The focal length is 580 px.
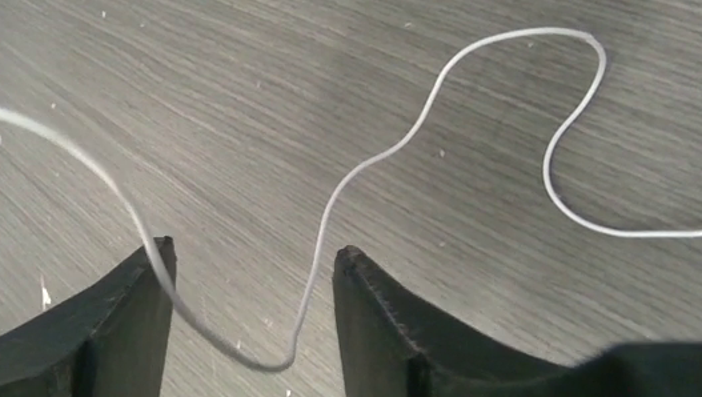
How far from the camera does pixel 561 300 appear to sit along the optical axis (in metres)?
0.215

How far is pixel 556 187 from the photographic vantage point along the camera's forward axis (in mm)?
215

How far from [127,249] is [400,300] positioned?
25.7 centimetres

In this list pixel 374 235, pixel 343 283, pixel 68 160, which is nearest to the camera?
pixel 343 283

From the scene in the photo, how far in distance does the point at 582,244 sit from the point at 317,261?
0.351ft

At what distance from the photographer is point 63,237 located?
35.1 cm

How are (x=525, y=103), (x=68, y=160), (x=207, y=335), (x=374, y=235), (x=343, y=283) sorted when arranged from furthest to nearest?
(x=68, y=160) > (x=207, y=335) > (x=374, y=235) > (x=525, y=103) > (x=343, y=283)

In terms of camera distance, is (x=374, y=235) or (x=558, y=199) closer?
(x=558, y=199)

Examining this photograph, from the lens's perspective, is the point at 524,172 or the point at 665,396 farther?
the point at 524,172

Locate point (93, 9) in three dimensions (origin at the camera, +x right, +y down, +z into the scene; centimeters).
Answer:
(-15.7, -11.6, 33.2)

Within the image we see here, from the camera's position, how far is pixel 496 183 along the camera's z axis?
8.81 inches

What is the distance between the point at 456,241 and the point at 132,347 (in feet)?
0.505

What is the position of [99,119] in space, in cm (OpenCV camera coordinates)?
(-15.3, -4.8, 33.1)

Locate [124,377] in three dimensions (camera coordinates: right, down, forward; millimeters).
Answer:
(-39, 31, 94)

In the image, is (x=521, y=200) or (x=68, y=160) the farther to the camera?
(x=68, y=160)

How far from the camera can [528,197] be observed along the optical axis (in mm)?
219

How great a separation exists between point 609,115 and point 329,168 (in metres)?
0.109

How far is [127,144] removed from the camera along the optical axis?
0.320 meters

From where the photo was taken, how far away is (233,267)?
0.284 metres

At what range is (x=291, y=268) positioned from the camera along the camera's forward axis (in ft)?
0.878

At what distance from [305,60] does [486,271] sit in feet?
0.393

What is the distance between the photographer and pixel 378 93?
245 millimetres

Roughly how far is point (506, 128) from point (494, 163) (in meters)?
0.013
